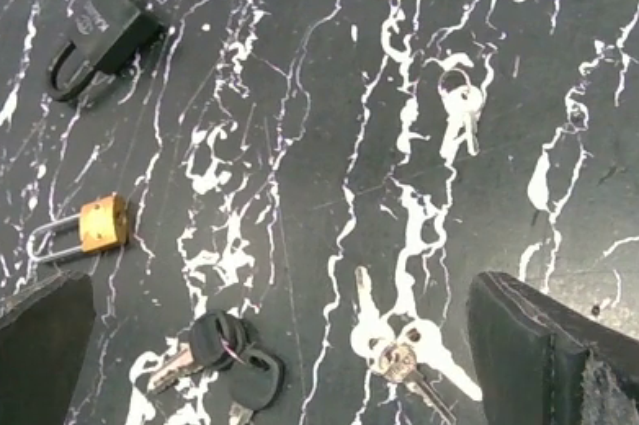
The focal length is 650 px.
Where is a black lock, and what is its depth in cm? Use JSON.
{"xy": [110, 28], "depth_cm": 40.0}
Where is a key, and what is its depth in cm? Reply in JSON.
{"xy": [255, 376], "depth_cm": 32.0}
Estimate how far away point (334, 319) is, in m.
0.313
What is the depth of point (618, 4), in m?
0.297
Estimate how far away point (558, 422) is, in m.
0.098
